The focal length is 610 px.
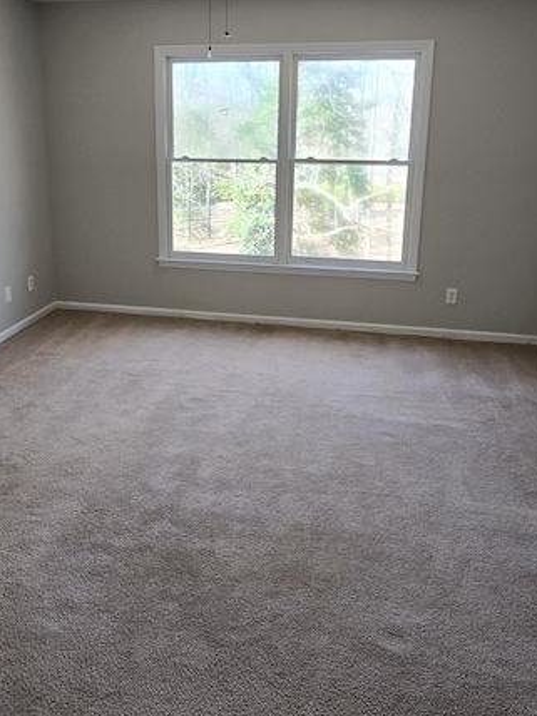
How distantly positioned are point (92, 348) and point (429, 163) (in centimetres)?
271

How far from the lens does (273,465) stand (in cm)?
298

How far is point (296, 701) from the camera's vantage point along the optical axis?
188 centimetres

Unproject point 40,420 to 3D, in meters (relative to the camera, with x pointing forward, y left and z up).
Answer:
(3.26, 1.22, -0.31)

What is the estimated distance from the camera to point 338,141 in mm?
4303

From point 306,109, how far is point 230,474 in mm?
2741

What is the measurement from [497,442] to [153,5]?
366 centimetres

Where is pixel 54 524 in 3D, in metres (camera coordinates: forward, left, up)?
(2.50, 0.86, -0.64)

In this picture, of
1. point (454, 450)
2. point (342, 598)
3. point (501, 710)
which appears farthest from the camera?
point (454, 450)

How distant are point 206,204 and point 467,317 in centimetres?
213

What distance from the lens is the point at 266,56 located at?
412 cm

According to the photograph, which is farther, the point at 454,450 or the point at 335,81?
the point at 335,81

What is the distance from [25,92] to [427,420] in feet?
11.6

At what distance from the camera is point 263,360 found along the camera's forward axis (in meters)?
4.12

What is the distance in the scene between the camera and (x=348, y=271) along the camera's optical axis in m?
4.58

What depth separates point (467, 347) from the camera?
4.49 m

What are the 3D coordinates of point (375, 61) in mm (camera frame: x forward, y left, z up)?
(4083, -759, 2120)

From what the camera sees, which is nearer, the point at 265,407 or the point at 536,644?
the point at 536,644

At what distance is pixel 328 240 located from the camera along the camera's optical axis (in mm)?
4590

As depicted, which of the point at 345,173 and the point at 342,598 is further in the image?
the point at 345,173

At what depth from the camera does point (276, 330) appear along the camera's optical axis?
4686 mm

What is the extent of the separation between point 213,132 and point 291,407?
2235mm

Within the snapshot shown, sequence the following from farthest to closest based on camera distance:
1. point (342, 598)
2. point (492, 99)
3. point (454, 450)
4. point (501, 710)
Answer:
1. point (492, 99)
2. point (454, 450)
3. point (342, 598)
4. point (501, 710)
